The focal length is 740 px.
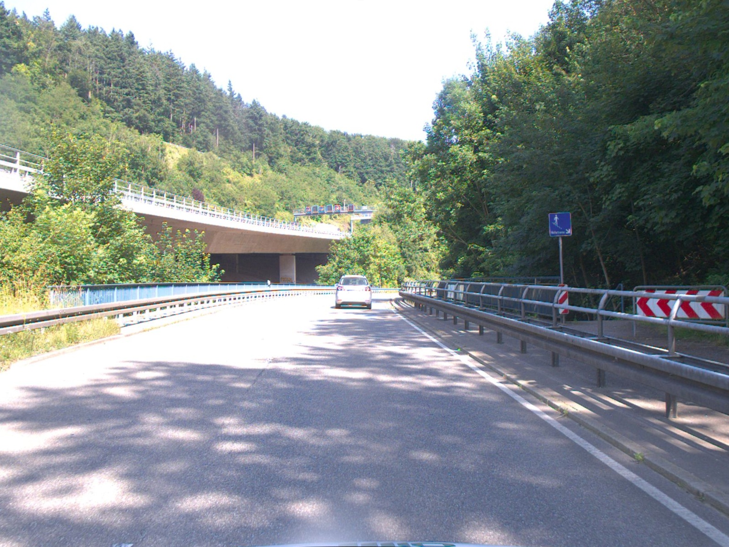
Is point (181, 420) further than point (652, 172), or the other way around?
point (652, 172)

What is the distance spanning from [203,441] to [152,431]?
0.73 m

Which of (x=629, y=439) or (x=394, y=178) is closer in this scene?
(x=629, y=439)

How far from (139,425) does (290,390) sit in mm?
2641

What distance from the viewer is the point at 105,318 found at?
16.8 metres

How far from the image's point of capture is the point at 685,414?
7.67m

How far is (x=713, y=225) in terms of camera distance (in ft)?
61.3

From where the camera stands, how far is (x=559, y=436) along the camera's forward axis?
7105 mm

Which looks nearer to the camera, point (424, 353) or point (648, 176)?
point (424, 353)

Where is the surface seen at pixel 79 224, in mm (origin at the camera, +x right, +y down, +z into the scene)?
(-8656, -1426, 22237)

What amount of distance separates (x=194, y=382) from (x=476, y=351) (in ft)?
19.2

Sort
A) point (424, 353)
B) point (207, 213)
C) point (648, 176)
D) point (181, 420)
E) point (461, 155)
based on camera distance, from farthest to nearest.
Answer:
point (207, 213)
point (461, 155)
point (648, 176)
point (424, 353)
point (181, 420)

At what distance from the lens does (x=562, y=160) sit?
24.8 meters

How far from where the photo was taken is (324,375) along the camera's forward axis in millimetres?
11097

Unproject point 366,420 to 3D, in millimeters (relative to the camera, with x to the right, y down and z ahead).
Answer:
(19, 1475, 7770)

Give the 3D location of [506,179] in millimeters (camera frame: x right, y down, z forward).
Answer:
(5394, -3375, 27872)

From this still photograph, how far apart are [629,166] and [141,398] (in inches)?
670

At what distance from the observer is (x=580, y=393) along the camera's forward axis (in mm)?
9023

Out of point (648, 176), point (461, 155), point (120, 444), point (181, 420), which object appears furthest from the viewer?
point (461, 155)

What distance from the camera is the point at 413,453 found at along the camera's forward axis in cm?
631

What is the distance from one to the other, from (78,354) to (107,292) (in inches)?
338

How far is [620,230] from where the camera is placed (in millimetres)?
27474

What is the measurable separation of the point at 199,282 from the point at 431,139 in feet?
64.3
